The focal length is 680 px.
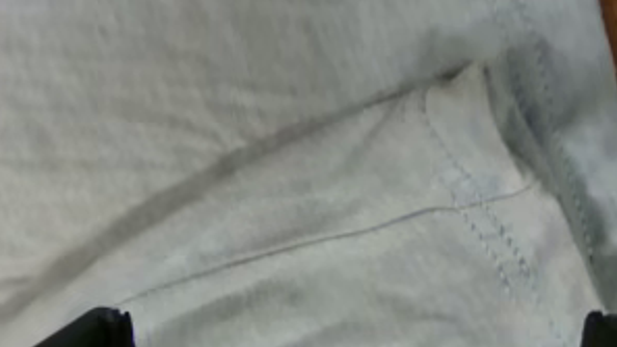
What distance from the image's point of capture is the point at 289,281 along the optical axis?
18.9 centimetres

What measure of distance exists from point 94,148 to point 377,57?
0.298 ft

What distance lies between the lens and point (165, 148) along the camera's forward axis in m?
0.19

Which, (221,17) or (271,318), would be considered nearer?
(221,17)

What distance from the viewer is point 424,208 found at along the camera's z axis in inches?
6.46

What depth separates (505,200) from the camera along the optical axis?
0.16 meters

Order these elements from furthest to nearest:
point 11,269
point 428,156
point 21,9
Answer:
point 11,269 → point 21,9 → point 428,156

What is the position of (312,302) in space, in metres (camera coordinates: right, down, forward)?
(0.002, 0.034, 0.188)

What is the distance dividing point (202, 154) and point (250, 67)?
0.03m

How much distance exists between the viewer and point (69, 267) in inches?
8.67

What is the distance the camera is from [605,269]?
0.501 ft

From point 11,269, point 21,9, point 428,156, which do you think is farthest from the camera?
point 11,269

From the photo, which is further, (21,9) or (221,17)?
(21,9)

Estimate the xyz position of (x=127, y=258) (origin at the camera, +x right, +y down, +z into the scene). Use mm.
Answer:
(-53, 25, 209)

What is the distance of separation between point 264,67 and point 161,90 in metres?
0.03

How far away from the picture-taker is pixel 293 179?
0.18 meters

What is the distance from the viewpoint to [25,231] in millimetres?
222

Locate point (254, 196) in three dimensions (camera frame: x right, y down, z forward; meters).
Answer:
(-0.014, 0.006, 0.183)

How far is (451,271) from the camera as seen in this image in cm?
16.8

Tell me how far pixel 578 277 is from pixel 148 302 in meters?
0.12

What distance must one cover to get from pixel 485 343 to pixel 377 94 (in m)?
0.07

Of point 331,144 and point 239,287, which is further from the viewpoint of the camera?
point 239,287
